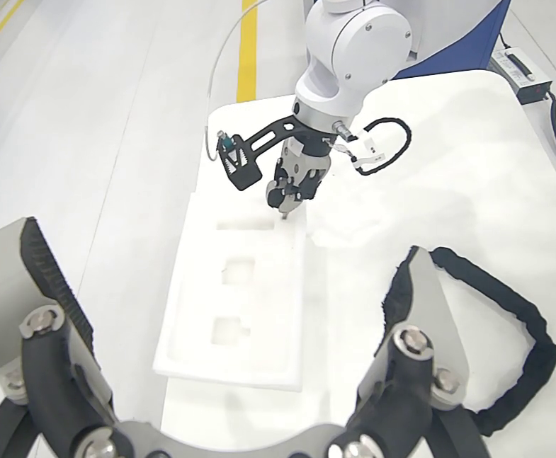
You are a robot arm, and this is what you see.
depth of point (501, 267): 50 cm
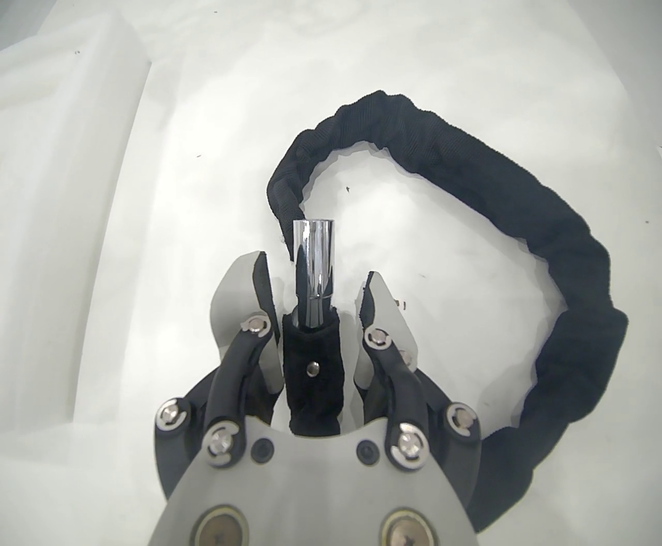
depth of point (467, 527): 5 cm
